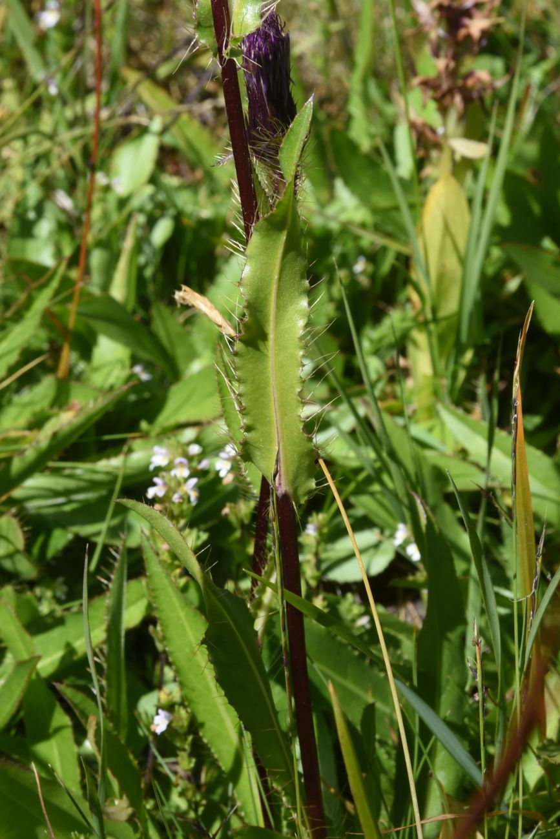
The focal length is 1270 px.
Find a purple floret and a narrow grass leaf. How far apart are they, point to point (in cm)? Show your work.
Purple floret: pixel (267, 82), depth ≈ 30.9 cm
Narrow grass leaf: pixel (523, 477), depth ≈ 34.8 cm
Difference across the image ≈ 12.0 cm
Depth difference = 34.8 − 30.9 = 3.9 cm
Straight-line distance = √(difference across the image² + depth difference²) = √(12.0² + 3.9²) = 12.6 cm
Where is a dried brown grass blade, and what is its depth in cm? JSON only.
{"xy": [204, 308], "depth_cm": 33.2}
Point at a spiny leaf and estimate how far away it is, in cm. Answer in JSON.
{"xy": [276, 351], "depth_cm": 32.2}
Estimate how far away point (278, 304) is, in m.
0.319
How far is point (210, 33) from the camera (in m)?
0.307
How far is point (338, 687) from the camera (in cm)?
41.6
